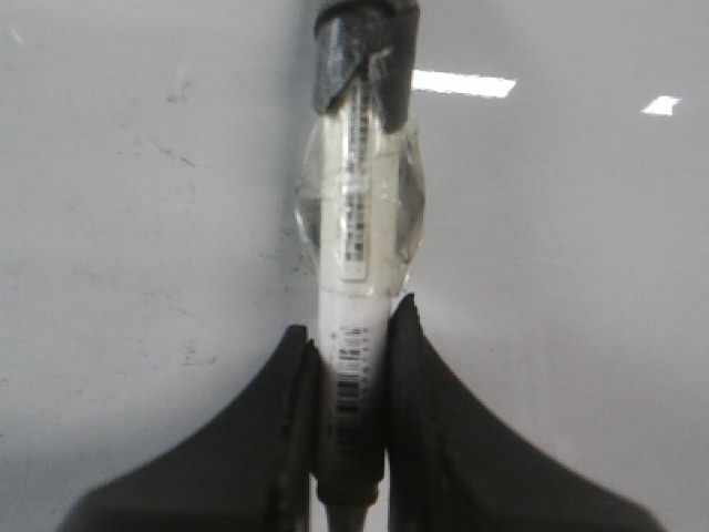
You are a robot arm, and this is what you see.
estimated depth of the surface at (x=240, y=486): 0.063 meters.
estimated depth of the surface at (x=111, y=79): 0.123 meters.
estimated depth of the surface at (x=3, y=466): 0.144 meters.
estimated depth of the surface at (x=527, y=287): 0.150 meters.
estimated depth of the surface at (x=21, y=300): 0.133 meters.
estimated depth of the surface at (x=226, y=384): 0.146 meters.
